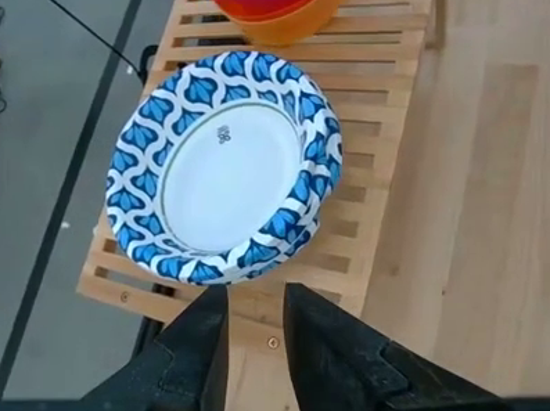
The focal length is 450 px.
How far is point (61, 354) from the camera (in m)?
1.64
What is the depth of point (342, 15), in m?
0.38
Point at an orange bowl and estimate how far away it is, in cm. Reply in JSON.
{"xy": [293, 26], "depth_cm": 36.2}
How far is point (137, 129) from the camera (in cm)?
38.8
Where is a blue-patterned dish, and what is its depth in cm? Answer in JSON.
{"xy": [225, 173], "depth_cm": 38.6}
